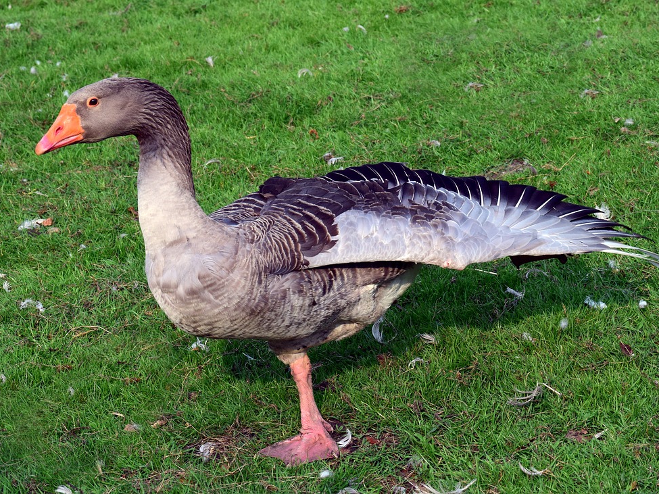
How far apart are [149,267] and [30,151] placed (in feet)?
13.8

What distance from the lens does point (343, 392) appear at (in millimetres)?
4706

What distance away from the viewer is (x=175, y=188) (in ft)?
11.9

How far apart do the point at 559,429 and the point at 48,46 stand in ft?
24.4

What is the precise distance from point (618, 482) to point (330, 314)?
1655mm

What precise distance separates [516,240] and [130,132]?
2026 mm

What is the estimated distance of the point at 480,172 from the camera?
6505 mm

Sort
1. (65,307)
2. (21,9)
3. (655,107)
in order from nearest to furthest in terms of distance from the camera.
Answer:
1. (65,307)
2. (655,107)
3. (21,9)

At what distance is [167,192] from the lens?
11.8ft

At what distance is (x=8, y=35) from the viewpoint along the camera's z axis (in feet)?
30.6

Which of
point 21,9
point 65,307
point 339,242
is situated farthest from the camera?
point 21,9

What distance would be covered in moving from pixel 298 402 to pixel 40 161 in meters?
3.89

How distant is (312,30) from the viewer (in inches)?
348

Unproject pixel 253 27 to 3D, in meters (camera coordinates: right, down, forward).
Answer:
(-0.89, -2.59, 9.02)

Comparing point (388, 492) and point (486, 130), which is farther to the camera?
point (486, 130)

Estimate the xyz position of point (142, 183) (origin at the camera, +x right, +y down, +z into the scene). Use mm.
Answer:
(-886, -302, 3646)

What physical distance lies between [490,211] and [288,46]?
4.95 meters

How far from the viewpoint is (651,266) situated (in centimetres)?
529

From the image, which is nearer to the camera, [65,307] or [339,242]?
[339,242]

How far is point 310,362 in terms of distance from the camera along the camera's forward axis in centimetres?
483

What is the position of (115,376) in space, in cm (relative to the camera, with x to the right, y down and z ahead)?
(-136, 82, 486)

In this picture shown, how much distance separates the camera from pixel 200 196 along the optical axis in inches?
254
